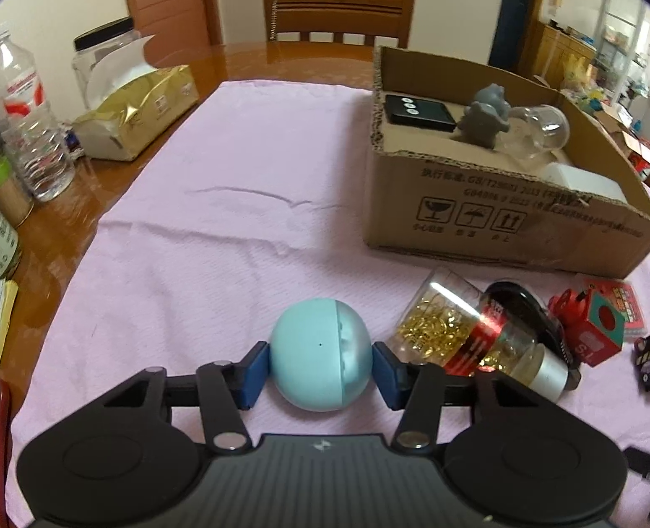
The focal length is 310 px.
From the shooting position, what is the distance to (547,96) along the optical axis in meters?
0.28

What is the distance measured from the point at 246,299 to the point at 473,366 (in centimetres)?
13.0

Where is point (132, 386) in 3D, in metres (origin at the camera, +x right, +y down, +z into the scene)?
(-0.059, 0.037, 0.078)

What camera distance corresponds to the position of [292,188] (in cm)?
23.7

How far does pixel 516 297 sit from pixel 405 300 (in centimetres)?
6.6

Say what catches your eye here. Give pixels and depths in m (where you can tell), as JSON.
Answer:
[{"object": "black remote", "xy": [418, 113], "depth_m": 0.274}, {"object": "red toy block", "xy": [594, 333]}, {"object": "grey figurine", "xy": [487, 115], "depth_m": 0.233}, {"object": "pale teal ball", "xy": [321, 356], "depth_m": 0.127}, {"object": "pink cloth", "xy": [225, 228], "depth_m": 0.213}]

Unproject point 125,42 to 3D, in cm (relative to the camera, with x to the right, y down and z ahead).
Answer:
(-25.6, -29.1, 26.5)

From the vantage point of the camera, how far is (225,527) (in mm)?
35

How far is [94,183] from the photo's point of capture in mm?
255

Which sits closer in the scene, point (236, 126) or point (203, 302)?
point (203, 302)

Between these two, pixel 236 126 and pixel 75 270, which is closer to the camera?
pixel 75 270

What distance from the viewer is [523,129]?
23.4cm

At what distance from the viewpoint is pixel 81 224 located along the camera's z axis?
0.726 feet

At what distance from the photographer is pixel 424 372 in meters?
0.09

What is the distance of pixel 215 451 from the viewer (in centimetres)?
5.5

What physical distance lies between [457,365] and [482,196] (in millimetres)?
90

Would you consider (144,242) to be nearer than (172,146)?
Yes

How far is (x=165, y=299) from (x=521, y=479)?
198 mm
